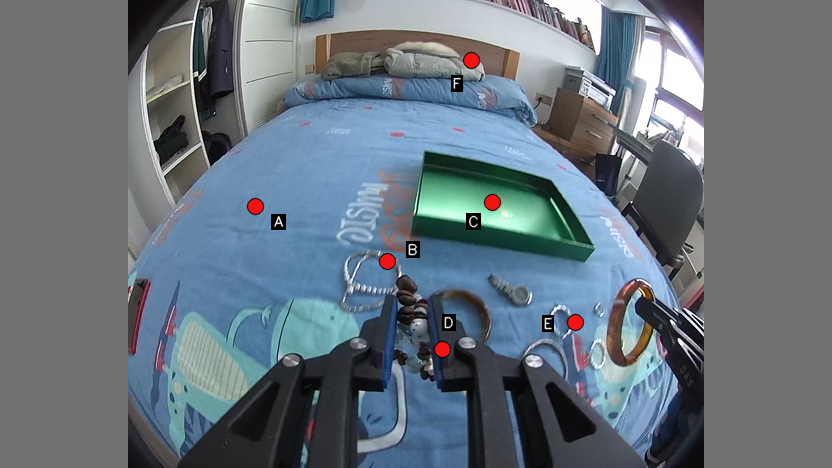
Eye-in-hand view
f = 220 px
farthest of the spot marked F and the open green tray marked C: spot marked F
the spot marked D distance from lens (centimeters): 7.3
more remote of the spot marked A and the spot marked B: spot marked A
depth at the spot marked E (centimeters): 21.3
